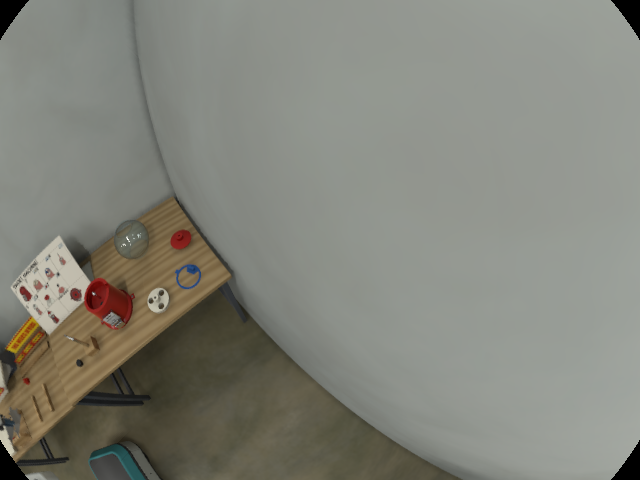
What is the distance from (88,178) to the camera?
0.57 meters

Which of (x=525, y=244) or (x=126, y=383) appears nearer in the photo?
(x=525, y=244)

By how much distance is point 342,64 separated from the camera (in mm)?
124

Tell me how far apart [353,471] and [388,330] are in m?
1.49

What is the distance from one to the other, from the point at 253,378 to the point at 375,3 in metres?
1.59

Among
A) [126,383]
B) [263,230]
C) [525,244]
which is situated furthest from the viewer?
[126,383]

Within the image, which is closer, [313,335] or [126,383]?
[313,335]

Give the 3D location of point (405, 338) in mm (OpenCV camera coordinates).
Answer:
(111, 128, 262)

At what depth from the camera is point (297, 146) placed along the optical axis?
0.675 ft

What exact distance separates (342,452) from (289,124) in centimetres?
165.6

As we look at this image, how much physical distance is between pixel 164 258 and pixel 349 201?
3.058 ft

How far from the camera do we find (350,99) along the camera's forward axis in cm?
13.9

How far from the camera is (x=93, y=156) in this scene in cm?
53.9

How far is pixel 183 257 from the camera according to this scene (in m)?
0.84

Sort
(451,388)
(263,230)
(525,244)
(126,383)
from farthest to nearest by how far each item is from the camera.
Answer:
(126,383) > (263,230) > (451,388) > (525,244)

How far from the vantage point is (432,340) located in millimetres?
224

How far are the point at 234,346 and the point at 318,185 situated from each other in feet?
4.72

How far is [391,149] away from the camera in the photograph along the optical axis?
0.466 feet

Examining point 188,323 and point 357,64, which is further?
point 188,323

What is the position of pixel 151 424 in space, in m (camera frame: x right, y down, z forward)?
(-1.110, 1.215, 0.841)

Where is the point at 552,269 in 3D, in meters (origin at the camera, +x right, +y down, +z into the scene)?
(0.152, 0.019, 0.092)

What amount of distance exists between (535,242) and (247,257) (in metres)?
0.57

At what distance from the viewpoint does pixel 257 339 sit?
1367 mm
